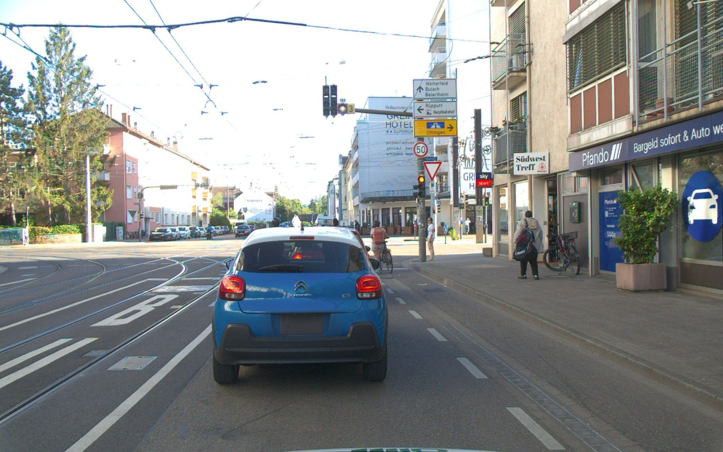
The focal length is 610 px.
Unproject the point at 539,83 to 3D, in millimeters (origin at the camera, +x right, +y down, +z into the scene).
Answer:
(5214, -4025, 18459)

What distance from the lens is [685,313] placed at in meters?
8.80

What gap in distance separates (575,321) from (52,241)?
58232mm

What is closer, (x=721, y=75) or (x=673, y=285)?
(x=721, y=75)

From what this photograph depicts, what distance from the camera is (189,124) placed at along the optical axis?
50874 mm

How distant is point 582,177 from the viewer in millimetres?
15874

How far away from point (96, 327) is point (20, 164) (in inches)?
2343

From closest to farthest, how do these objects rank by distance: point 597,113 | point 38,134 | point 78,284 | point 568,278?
point 597,113 < point 568,278 < point 78,284 < point 38,134

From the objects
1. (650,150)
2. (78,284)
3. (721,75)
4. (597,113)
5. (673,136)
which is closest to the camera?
(721,75)

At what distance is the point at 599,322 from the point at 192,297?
8.13 metres

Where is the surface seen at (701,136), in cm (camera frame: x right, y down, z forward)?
(546, -133, 993)

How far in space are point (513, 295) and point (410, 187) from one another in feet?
207

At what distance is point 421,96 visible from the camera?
2326 centimetres

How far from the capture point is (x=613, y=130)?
41.1 ft

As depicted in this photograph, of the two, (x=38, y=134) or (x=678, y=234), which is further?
(x=38, y=134)

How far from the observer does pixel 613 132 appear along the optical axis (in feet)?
41.2

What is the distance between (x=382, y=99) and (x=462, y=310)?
65204 millimetres

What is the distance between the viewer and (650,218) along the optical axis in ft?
37.3

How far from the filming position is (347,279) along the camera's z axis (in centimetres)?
567

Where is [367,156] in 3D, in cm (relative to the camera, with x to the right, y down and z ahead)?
(-1, -768, 7418)

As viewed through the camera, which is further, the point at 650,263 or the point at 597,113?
the point at 597,113

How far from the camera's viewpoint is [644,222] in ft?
37.8

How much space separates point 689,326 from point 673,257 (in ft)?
13.7
